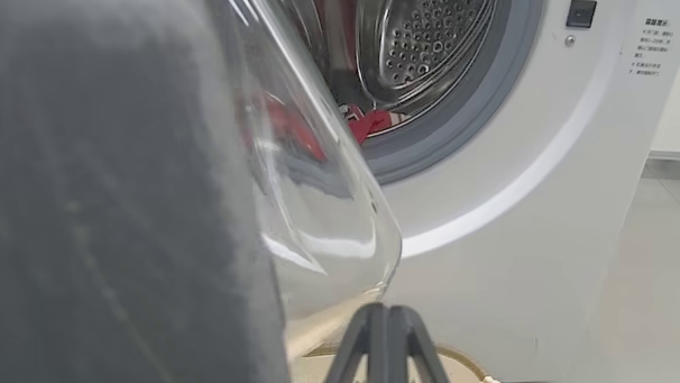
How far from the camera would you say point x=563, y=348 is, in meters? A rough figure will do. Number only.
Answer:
0.59
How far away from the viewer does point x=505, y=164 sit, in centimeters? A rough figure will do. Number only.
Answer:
48
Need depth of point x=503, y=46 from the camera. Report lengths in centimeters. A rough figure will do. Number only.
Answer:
43
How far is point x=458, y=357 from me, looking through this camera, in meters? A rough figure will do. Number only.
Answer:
0.51
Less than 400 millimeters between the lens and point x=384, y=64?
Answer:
no
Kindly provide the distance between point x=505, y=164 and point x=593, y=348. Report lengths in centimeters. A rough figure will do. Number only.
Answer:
38
